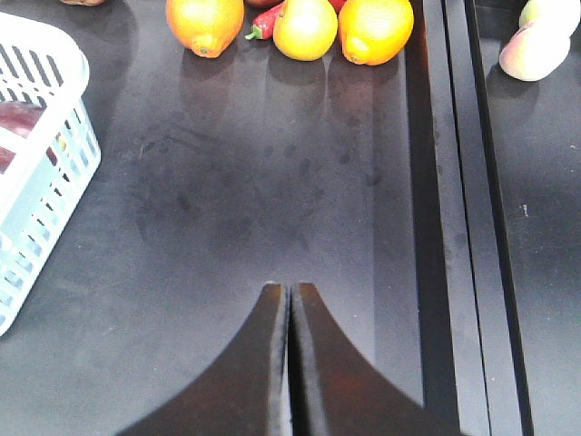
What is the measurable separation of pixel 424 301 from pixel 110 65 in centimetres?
46.3

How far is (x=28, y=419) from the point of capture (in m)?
0.378

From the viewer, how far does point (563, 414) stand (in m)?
0.412

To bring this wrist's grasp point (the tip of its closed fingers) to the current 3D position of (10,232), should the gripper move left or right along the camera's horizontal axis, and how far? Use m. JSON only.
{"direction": "left", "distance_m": 0.221}

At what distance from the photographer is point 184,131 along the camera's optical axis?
0.528 meters

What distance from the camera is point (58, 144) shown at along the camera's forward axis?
38.4cm

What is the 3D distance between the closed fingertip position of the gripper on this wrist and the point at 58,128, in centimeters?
31.4

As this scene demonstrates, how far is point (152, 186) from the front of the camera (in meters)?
0.490

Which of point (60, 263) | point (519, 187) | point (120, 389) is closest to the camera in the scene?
point (120, 389)

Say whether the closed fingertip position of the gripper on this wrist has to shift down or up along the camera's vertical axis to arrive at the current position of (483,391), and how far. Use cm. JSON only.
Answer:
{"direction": "down", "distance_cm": 12.6}

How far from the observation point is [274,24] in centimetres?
58.7

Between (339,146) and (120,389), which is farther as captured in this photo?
(339,146)

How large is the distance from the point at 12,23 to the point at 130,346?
298mm

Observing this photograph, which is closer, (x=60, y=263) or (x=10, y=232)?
(x=10, y=232)

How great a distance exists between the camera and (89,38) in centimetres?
58.1

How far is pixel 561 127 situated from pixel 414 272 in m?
0.295

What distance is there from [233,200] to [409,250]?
0.199 meters

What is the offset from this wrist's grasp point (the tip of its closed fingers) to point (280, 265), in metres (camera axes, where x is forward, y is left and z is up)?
(0.344, 0.011, -0.036)

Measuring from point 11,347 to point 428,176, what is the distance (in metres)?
0.433

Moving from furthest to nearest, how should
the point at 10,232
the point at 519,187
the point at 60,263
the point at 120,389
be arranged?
1. the point at 519,187
2. the point at 60,263
3. the point at 120,389
4. the point at 10,232

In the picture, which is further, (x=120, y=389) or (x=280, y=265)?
(x=280, y=265)

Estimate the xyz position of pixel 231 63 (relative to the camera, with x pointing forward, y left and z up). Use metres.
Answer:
(0.584, 0.079, 0.180)

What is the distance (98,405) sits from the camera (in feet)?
1.276

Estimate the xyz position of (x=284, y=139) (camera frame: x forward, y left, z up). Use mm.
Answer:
(538, 8, 75)

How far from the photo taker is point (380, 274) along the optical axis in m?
0.470

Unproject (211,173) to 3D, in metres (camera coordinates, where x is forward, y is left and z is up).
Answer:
(0.506, 0.090, 0.033)

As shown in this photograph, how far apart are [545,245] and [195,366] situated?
0.388 m
